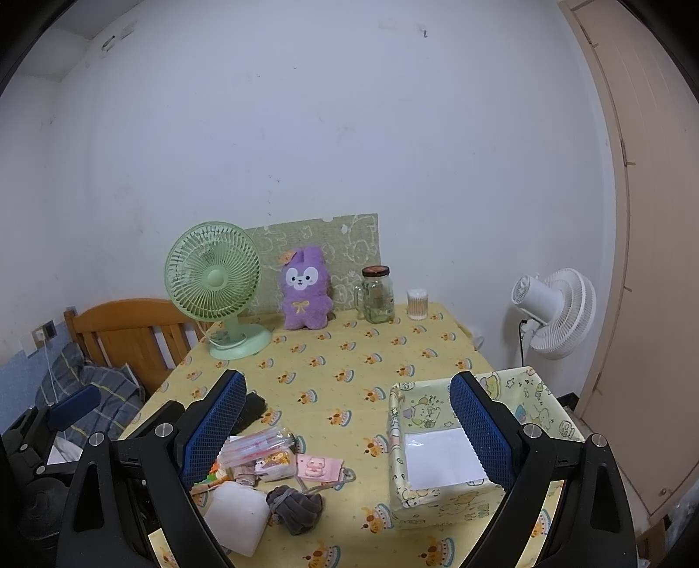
- Need the closer of pixel column 202, row 214 and the patterned box at column 437, row 499 to the camera.
- Of pixel column 202, row 214 and the patterned box at column 437, row 499, the lower depth value goes to the patterned box at column 437, row 499.
- Depth estimate for pixel column 331, row 452, please. Roughly is fine.
- Looking through the camera, pixel column 331, row 452 is about 33 cm away.
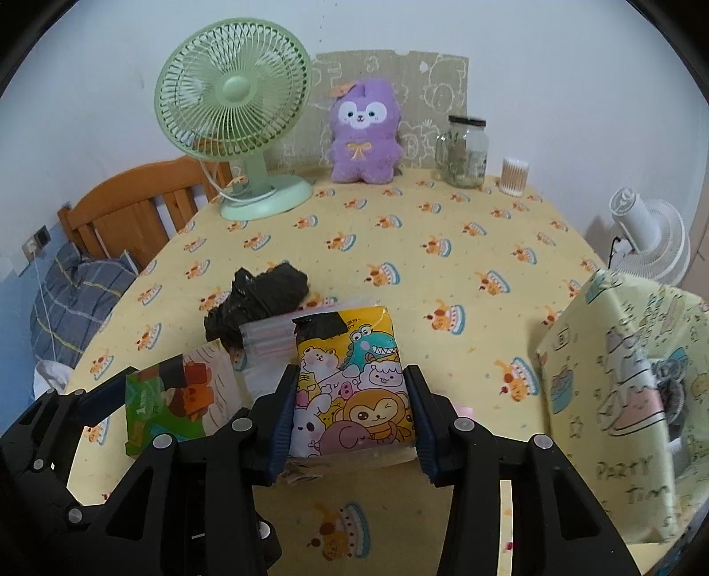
- Need the closer of the purple plush toy at column 363, row 133 and the yellow cartoon-animal tissue pack at column 352, row 386 to the camera.
- Of the purple plush toy at column 363, row 133 and the yellow cartoon-animal tissue pack at column 352, row 386, the lower depth value goes to the yellow cartoon-animal tissue pack.
- Depth estimate for pixel column 207, row 271, please. Roughly is fine.
- Looking through the camera, pixel column 207, row 271 is about 31 cm away.
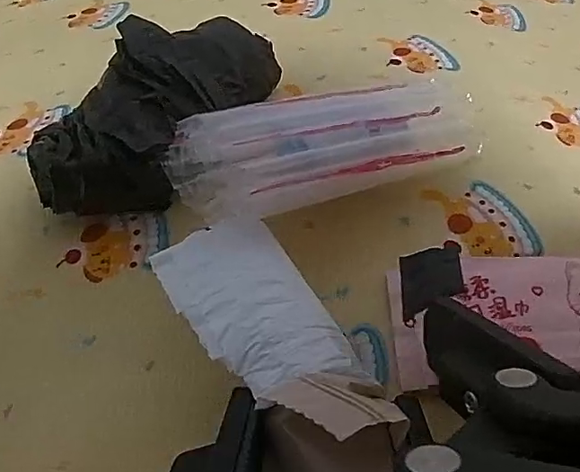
- Need the closer of pixel column 66, row 209 and the rolled white-and-beige soft pack at column 259, row 311 to the camera.
- Of pixel column 66, row 209 and the rolled white-and-beige soft pack at column 259, row 311, the lower depth value goes to the rolled white-and-beige soft pack at column 259, row 311.
- Depth estimate for pixel column 198, row 352, please. Roughly is fine.
- Looking through the camera, pixel column 198, row 352 is about 14 cm away.
